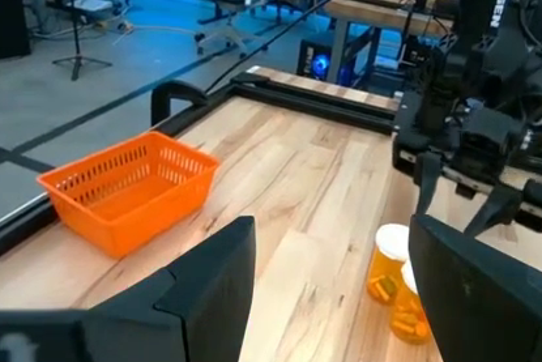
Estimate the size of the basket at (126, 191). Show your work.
Physical size ≈ 15.1 cm
Edge pixels: (67, 225), (194, 150)
Size in the image = √((194 − 67)² + (225 − 150)²) = 147 px
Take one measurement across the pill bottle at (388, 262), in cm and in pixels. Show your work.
Physical size ≈ 7.6 cm
Edge pixels: (380, 303), (396, 225)
Size in the image = √((396 − 380)² + (303 − 225)²) = 80 px
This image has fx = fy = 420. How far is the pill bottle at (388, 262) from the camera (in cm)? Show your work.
Distance from the camera = focal length × physical size / size in the image = 420 × 7.6 / 80 = 39.9 cm
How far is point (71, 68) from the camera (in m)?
2.88
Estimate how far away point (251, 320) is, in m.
0.36
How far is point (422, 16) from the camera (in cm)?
183.2
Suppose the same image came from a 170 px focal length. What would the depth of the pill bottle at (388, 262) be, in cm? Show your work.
Distance from the camera = focal length × physical size / size in the image = 170 × 7.6 / 80 = 16.1 cm
